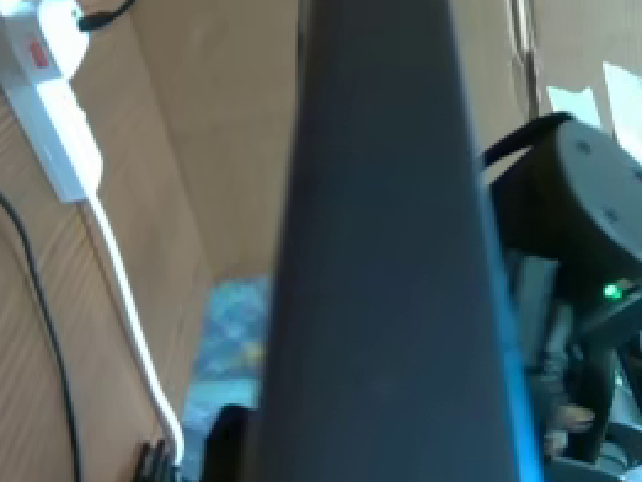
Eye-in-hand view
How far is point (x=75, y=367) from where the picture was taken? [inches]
22.2 in
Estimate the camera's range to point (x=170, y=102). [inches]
37.8 in
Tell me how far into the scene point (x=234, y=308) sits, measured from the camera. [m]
1.087 m
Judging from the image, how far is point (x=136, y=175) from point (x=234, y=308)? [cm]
32.8 cm
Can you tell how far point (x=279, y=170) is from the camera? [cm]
100.5 cm
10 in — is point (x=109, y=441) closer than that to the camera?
no
